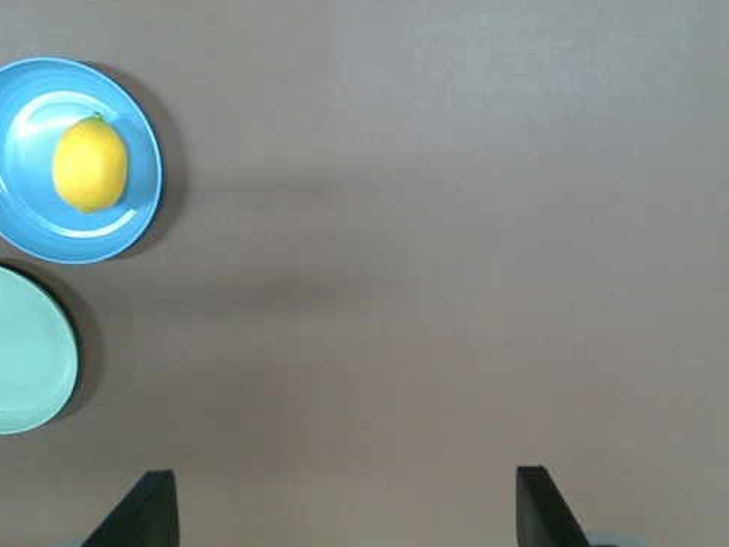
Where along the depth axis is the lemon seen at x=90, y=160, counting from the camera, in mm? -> 515 millimetres
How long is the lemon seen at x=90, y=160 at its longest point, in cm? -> 8.6 centimetres
